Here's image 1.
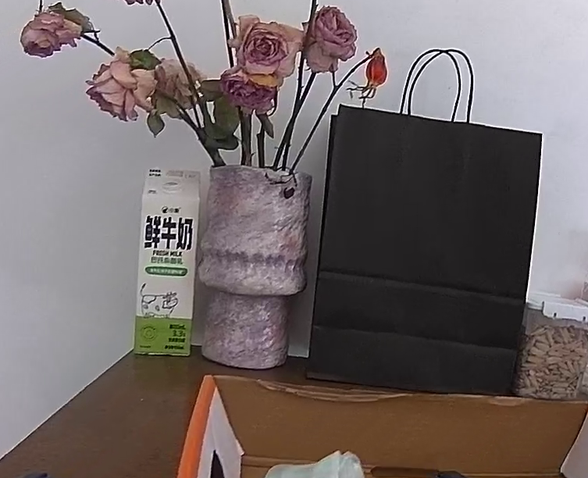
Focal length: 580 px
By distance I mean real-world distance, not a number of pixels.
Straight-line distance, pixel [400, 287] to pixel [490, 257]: 114 mm.
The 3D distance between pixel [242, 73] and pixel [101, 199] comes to 339 mm.
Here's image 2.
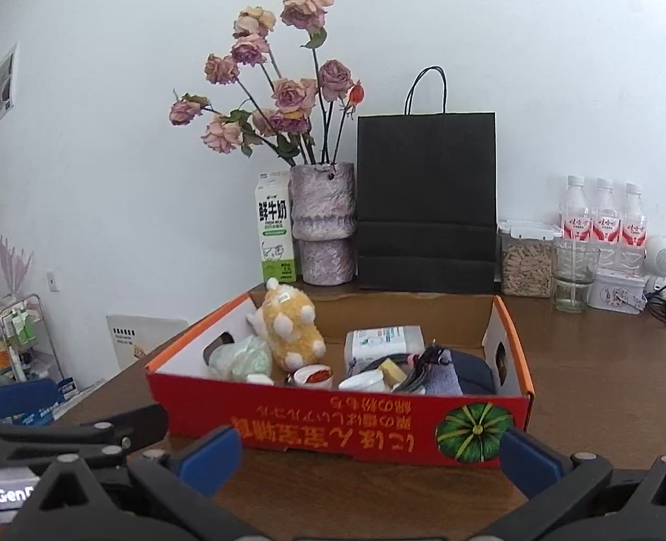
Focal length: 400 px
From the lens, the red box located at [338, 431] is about 289 mm away.
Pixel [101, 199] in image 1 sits 812 mm from the camera.
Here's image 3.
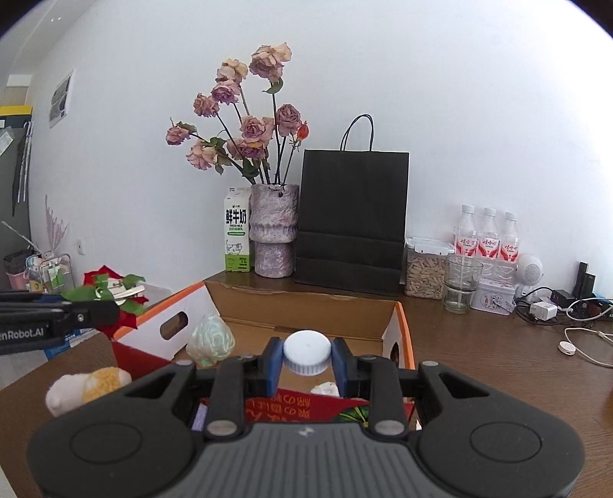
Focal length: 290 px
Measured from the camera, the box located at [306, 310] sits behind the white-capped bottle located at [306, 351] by 329 mm.
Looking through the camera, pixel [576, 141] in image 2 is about 647 mm away.
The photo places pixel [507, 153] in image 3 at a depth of 554 mm.
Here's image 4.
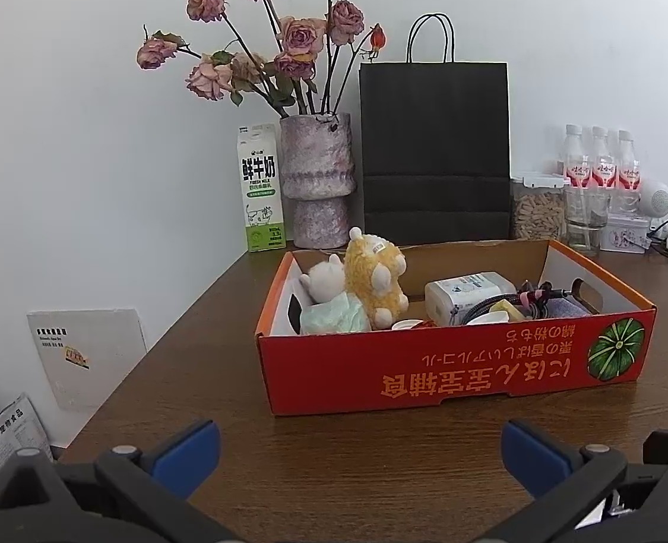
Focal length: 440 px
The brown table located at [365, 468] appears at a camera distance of 275 mm.
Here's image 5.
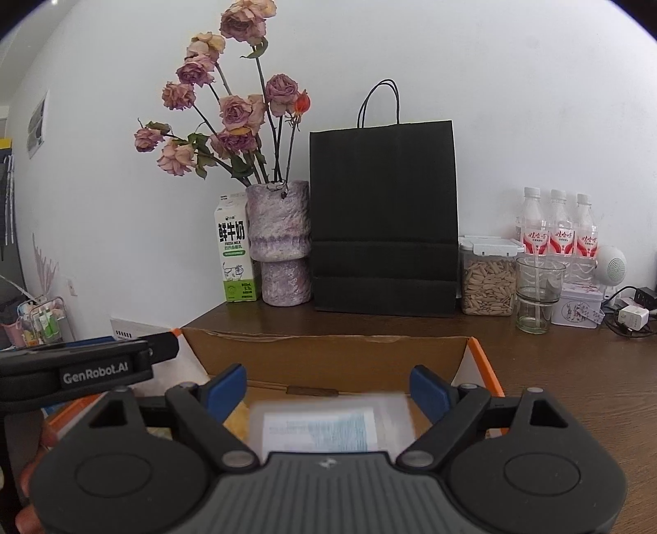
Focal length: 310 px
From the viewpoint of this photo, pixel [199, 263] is 789 mm away.
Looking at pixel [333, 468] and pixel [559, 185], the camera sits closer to pixel [333, 468].
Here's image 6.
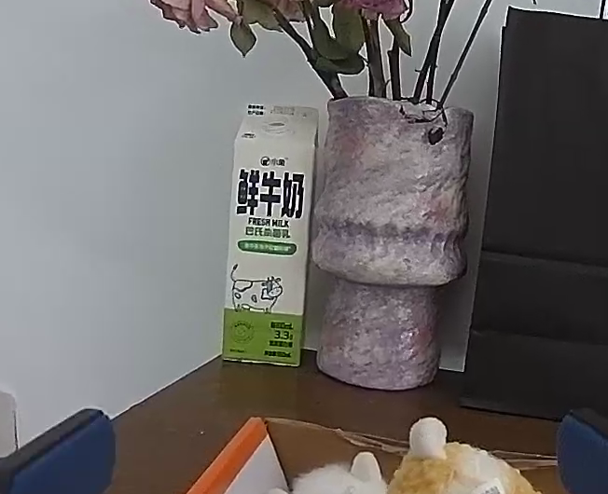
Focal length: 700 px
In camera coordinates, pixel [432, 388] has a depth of 600 mm.
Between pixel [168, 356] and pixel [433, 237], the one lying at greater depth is pixel [168, 356].
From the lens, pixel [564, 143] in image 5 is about 416 mm away.
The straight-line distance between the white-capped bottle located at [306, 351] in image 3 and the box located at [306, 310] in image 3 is 329 mm.
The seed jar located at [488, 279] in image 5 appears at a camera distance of 462 mm.
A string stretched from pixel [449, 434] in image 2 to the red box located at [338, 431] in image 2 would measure 86 mm.
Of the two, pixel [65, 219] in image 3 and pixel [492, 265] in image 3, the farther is pixel [65, 219] in image 3.
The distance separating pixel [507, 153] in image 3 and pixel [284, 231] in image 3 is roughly 633 mm.
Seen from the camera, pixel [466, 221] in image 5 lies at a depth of 543 mm.
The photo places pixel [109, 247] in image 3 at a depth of 1139 mm.
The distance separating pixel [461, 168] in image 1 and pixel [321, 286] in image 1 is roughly 221 mm.
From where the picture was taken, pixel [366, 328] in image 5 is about 491 mm away.
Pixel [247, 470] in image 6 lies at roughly 284 mm from the camera.
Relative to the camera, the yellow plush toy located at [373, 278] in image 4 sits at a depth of 414 mm.
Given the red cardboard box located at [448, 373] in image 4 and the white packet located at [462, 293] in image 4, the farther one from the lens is the white packet.
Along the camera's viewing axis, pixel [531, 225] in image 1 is 661 mm out.
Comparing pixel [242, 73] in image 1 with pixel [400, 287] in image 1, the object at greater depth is pixel [400, 287] in image 1.
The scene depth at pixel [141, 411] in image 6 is 499 mm.
